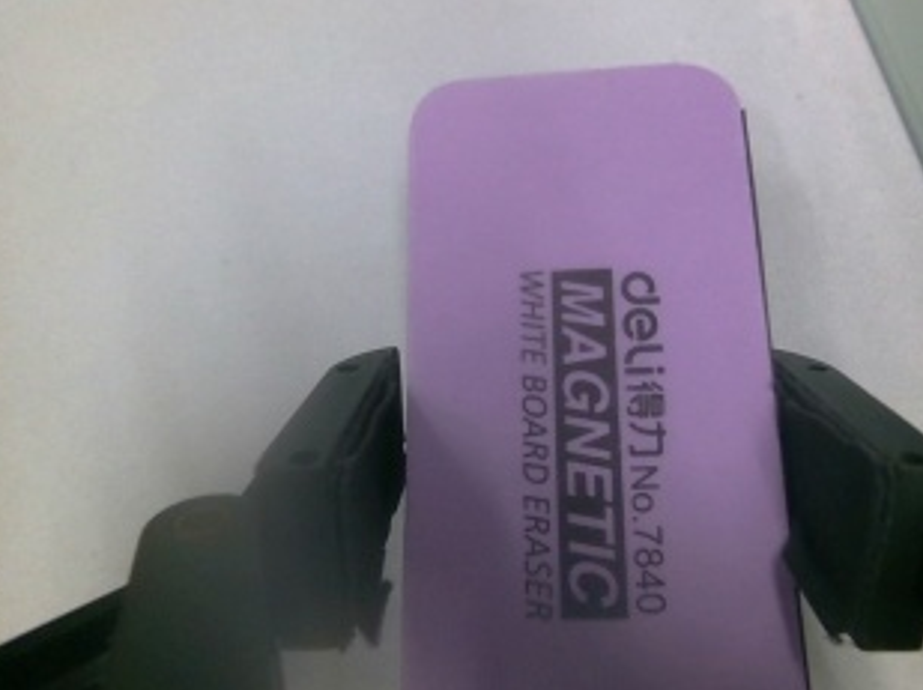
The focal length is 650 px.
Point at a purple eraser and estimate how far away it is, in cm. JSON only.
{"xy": [601, 601], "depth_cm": 7.9}
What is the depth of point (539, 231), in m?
0.09
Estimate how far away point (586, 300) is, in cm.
8.6
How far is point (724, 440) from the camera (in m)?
0.08
